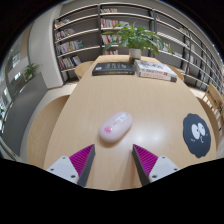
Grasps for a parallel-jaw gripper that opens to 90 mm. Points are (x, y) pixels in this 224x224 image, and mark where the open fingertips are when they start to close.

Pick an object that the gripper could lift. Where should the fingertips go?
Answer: [[109, 116], [125, 140]]

